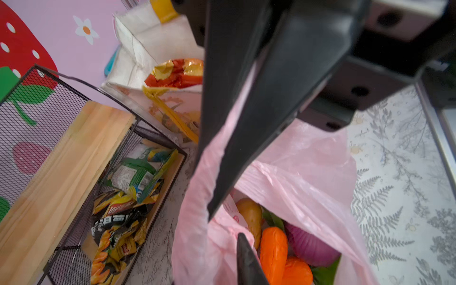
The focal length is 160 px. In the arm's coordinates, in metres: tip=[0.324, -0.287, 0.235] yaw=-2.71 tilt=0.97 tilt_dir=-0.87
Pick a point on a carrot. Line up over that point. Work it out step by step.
Carrot: at (298, 275)
Going straight down, the gripper lands at: (262, 235)
Offset right in the image ≈ 0.042 m
Offset up in the image ≈ -0.045 m
Image right, in the arm's axes = (cos(yaw), sin(yaw)) = (cos(-2.71), sin(-2.71)) = (-0.908, -0.418)
Image up, in the arm's axes = (-sin(yaw), cos(yaw)) = (0.418, -0.908)
Move = offset right × image right + offset up × image up = 0.042 × (-0.908, -0.418) + (-0.045) × (0.418, -0.908) = (-0.057, 0.023) m
Goal = tip + move = (0.324, -0.287) + (-0.057, 0.023) = (0.267, -0.264) m
Length of the move = √((-0.057)² + 0.023²) = 0.061 m
Already lined up (within 0.02 m)? 0.061 ≥ 0.02, so no
